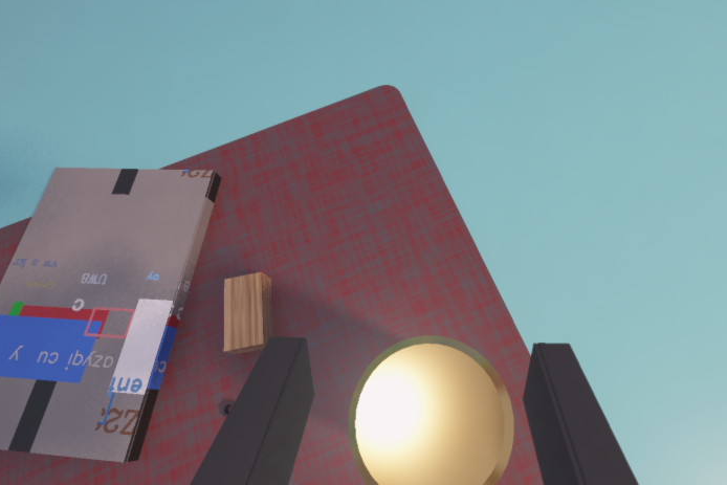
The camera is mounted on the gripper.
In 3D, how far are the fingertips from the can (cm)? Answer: 5.4 cm.
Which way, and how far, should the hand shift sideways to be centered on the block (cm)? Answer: Left 12.4 cm.
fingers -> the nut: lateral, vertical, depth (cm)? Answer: Left 13.4 cm, down 14.8 cm, forward 10.5 cm.
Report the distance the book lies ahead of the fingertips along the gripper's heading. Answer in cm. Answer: 15.6 cm.
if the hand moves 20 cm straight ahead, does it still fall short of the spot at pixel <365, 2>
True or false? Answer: True.
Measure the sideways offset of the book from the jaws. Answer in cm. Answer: Left 24.8 cm.
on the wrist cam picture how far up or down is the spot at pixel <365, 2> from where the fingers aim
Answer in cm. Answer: Up 9.9 cm.
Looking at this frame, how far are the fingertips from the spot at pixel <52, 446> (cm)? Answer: 30.7 cm.
